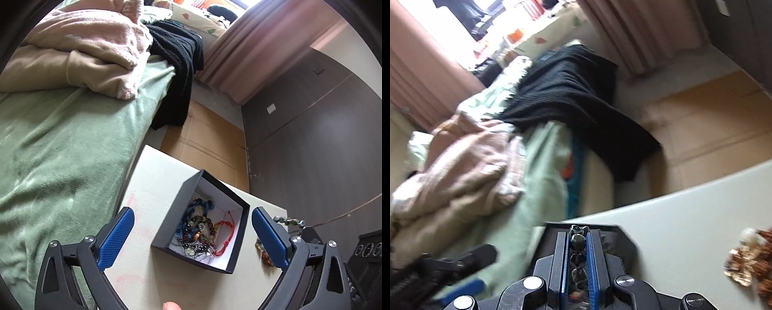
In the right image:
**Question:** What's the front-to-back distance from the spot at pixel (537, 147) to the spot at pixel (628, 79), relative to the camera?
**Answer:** 93.0 cm.

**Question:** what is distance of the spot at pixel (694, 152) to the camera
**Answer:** 82.2 cm.

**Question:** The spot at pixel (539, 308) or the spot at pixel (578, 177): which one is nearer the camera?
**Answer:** The spot at pixel (539, 308).

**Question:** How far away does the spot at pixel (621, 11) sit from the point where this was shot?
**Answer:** 115.0 cm.

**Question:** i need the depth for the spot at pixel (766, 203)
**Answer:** 17.8 cm.

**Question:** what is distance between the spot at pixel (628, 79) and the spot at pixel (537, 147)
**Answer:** 114.2 cm.

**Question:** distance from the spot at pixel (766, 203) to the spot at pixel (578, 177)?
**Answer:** 51.4 cm.

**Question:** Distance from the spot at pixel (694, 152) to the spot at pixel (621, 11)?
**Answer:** 93.2 cm.

